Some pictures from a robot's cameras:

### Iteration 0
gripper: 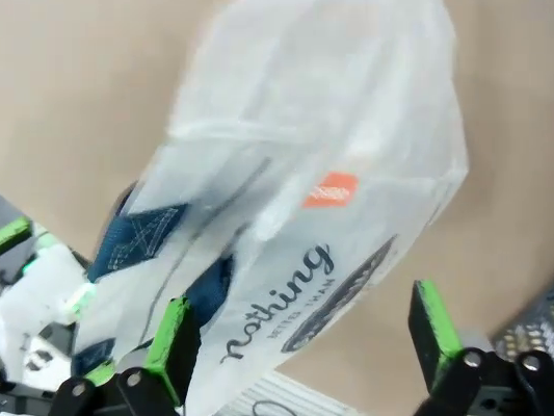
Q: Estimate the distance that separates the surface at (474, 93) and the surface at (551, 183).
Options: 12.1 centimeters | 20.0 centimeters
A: 12.1 centimeters

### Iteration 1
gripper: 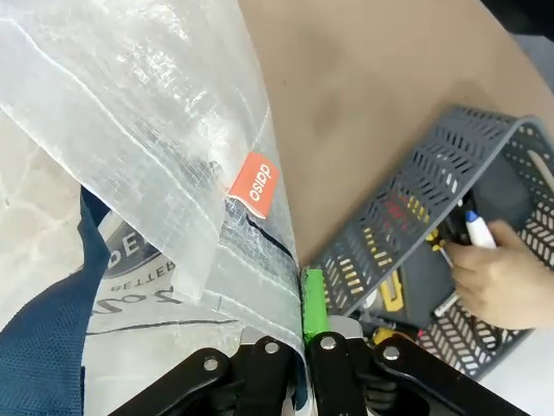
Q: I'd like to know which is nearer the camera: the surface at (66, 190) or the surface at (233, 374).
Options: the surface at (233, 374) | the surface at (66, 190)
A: the surface at (233, 374)

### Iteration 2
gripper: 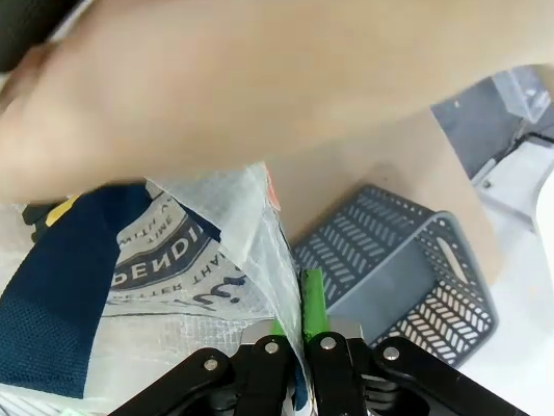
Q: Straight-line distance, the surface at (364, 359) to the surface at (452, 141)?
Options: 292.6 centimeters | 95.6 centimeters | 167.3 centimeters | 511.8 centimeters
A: 167.3 centimeters
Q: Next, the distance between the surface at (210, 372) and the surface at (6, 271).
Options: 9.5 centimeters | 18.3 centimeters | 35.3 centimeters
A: 35.3 centimeters
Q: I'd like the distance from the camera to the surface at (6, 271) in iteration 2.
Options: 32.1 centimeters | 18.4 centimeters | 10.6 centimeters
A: 32.1 centimeters

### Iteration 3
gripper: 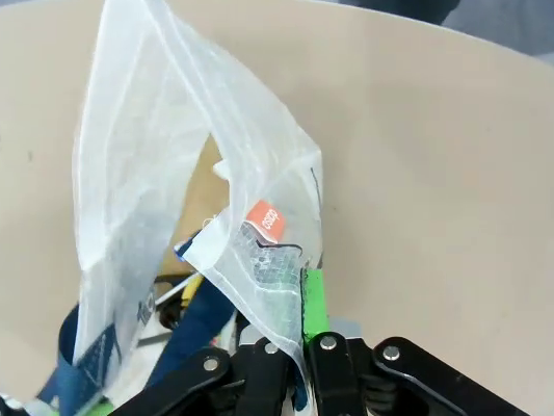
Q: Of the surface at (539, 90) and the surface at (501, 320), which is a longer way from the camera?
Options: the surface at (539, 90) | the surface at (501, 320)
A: the surface at (501, 320)
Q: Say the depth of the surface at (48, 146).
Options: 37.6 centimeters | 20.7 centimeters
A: 37.6 centimeters
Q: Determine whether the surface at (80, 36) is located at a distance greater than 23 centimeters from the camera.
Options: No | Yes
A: Yes
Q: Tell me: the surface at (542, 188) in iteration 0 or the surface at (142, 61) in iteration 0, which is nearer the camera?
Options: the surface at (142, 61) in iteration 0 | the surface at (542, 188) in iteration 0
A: the surface at (542, 188) in iteration 0
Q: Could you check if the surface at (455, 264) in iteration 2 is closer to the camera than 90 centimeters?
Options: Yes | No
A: Yes
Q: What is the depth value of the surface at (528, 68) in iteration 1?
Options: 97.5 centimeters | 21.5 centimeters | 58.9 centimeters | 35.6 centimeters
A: 35.6 centimeters
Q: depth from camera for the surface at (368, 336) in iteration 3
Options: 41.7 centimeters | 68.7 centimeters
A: 41.7 centimeters
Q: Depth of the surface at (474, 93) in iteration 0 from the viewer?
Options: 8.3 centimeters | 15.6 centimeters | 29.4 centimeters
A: 29.4 centimeters
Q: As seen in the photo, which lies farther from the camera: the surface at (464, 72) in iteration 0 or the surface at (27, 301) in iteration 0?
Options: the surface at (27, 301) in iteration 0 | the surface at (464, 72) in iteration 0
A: the surface at (27, 301) in iteration 0
